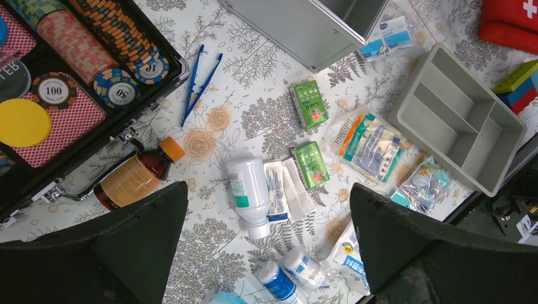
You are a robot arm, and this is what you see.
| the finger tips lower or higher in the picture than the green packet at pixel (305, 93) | Lower. |
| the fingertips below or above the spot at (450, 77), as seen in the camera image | Below. |
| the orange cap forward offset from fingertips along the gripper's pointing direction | 12.5 centimetres. |
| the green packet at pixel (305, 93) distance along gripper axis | 21.9 centimetres. |
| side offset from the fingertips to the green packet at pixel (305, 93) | 4.9 centimetres to the right. |
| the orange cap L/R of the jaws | Left. |
